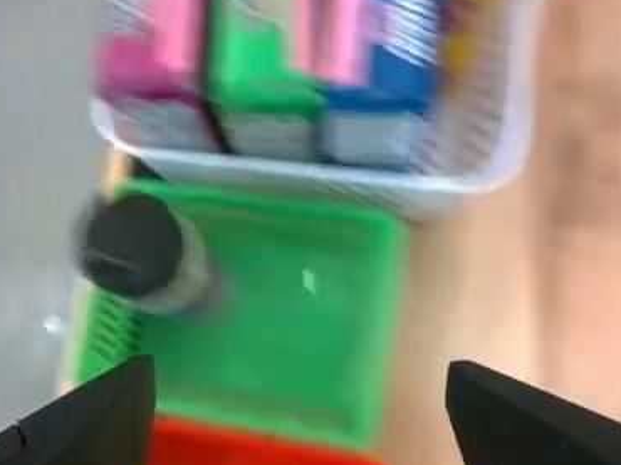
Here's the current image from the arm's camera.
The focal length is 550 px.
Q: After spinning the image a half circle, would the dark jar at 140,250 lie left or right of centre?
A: Right
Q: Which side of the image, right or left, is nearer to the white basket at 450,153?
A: Right
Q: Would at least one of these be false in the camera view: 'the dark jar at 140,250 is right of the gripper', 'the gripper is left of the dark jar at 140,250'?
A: Yes
